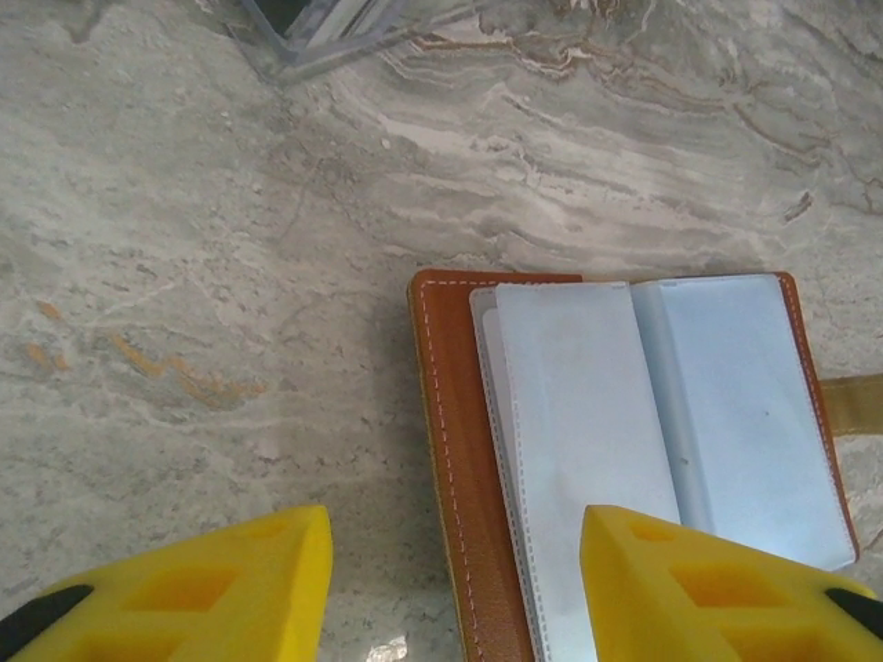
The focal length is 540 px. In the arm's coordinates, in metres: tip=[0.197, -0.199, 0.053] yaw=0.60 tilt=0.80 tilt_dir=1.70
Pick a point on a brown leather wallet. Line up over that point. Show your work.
Brown leather wallet: pixel (491, 617)
Where the gripper would land: (382, 516)
Error right in the picture ≈ 0.021 m
Error up in the picture ≈ -0.021 m
Picture right, in the arm's axes = (cos(yaw), sin(yaw)) = (cos(0.60), sin(0.60)) = (0.825, 0.565)
Picture up, in the arm's axes = (-sin(yaw), cos(yaw)) = (-0.565, 0.825)
Move = error right × picture right + error up × picture up = 0.021 × (0.825, 0.565) + (-0.021) × (-0.565, 0.825) = (0.029, -0.005) m
New position = tip + move = (0.197, -0.199) + (0.029, -0.005) = (0.226, -0.204) m
Length of the move = √(0.029² + (-0.005)²) = 0.029 m
Lined up to begin with (within 0.02 m)? 0.029 ≥ 0.02, so no
